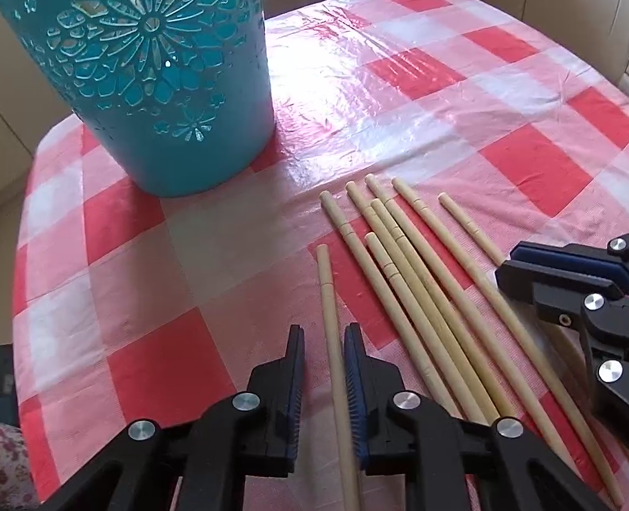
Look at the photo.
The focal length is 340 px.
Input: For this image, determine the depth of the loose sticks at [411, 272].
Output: About 141 millimetres
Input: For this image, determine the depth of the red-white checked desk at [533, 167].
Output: About 161 millimetres
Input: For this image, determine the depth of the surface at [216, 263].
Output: About 156 millimetres
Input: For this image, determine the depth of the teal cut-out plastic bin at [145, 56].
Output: About 101 millimetres
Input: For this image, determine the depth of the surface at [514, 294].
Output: About 124 millimetres
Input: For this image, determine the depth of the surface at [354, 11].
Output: About 275 millimetres
